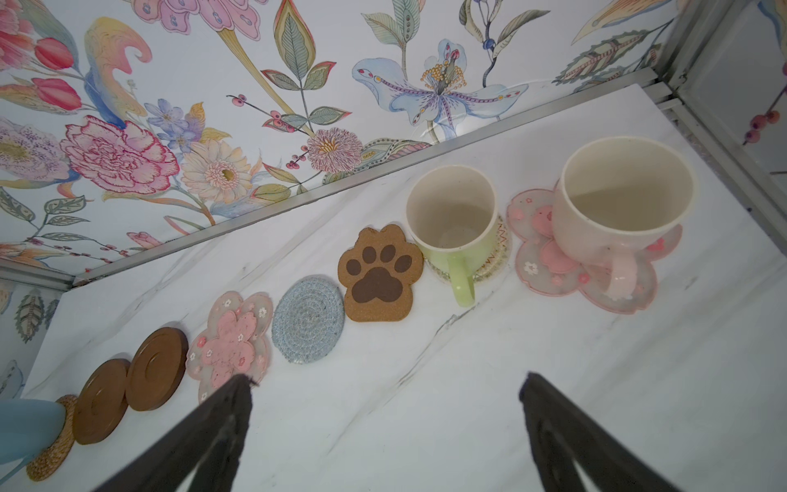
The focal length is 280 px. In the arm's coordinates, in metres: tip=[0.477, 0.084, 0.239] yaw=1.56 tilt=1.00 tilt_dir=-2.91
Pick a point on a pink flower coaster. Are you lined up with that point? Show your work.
Pink flower coaster: at (541, 255)
Where the gripper would land if it went straight down: (456, 388)
Offset right in the picture: about 0.108 m
Offset up in the picture: about 0.119 m
Picture right, in the arm's axes = (cos(yaw), sin(yaw)) = (cos(1.56), sin(1.56)) = (0.011, 1.000)
Picture up, in the arm's axes = (-sin(yaw), cos(yaw)) = (-1.000, 0.011)
Move = offset right * picture right + offset up * picture up = 0.108 * (0.011, 1.000) + 0.119 * (-1.000, 0.011) = (-0.118, 0.109) m
New position = tip + move = (0.477, 0.084) + (-0.118, 0.109) = (0.359, 0.193) m
Length of the move = sqrt((-0.118)^2 + 0.109^2) = 0.161 m
Lined up (within 0.02 m)? 0.161 >= 0.02, so no
